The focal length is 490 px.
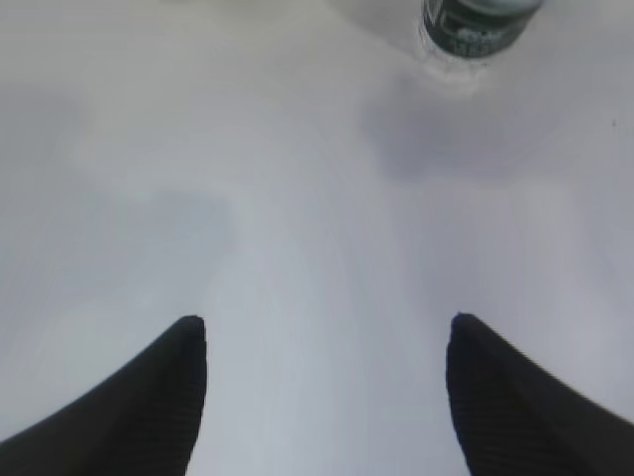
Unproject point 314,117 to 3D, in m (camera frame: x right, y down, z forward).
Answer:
(-0.002, -0.067, 0.317)

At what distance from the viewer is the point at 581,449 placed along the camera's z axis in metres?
0.07

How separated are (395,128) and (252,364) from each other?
6.88 inches

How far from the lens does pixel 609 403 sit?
0.29m

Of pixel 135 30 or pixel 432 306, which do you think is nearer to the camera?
pixel 432 306

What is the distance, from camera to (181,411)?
102mm

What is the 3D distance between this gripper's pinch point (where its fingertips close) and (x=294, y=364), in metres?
0.19

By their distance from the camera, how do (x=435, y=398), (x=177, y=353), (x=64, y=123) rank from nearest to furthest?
1. (x=177, y=353)
2. (x=435, y=398)
3. (x=64, y=123)

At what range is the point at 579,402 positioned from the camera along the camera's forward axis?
81mm

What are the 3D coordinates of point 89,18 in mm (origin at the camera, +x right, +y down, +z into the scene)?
(-156, -138, 335)

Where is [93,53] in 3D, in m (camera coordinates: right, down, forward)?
(-0.152, -0.114, 0.333)

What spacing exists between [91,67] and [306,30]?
0.15 meters

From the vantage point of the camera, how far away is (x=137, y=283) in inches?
12.41

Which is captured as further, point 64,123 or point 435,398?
point 64,123

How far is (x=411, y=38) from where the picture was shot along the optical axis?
0.32 meters

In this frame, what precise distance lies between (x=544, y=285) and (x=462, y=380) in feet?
0.71

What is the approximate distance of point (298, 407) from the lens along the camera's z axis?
0.990 feet

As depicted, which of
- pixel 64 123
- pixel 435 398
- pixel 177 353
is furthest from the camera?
pixel 64 123

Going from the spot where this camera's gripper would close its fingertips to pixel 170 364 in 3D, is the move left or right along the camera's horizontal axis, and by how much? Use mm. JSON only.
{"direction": "left", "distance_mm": 31}

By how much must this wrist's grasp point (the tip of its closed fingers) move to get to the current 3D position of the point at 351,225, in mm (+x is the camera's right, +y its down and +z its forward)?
(19, -29, 188)

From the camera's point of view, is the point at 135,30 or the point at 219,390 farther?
the point at 135,30

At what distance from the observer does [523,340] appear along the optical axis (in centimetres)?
29.5

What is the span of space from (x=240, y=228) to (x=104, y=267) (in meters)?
0.09

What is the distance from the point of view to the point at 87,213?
32.2cm

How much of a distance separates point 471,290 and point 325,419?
0.393 ft

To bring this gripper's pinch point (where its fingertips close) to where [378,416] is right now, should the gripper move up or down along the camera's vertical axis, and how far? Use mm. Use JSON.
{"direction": "down", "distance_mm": 87}

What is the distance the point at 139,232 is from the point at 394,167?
0.17 m
